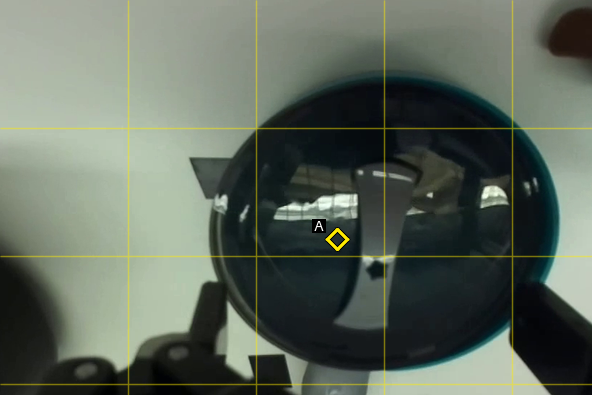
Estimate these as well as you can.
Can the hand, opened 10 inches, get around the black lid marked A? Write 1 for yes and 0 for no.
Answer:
1
